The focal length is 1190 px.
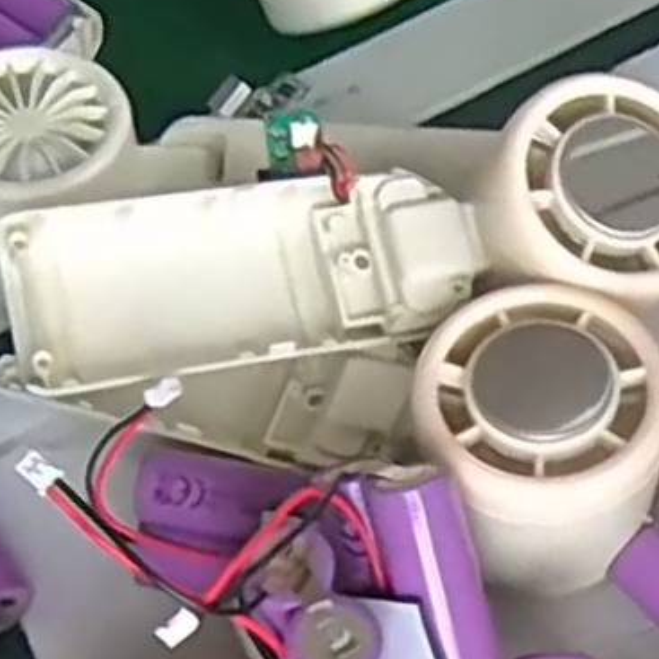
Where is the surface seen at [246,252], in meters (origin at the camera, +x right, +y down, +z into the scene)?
(-0.020, -0.018, 0.289)

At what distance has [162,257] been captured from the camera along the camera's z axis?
0.283 metres

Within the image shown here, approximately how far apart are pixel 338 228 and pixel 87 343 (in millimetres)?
66

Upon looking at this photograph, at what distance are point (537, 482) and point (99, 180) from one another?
143 mm

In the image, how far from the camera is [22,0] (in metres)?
0.408

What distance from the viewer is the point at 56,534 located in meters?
0.300

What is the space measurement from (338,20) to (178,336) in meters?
0.148

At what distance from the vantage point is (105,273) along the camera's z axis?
0.914ft

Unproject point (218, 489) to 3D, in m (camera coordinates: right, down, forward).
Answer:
(-0.025, 0.036, 0.268)

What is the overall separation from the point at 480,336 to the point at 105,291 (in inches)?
3.43

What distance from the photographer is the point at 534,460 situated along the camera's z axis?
24.6 centimetres

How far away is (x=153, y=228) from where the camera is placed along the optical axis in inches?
11.13

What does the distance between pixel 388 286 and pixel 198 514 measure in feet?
0.232

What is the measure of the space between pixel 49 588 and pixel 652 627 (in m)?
0.147

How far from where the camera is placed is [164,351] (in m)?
0.281

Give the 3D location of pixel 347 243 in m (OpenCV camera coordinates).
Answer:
(0.004, -0.021, 0.292)

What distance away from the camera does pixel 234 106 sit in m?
0.370

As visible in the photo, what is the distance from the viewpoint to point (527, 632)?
0.275 metres
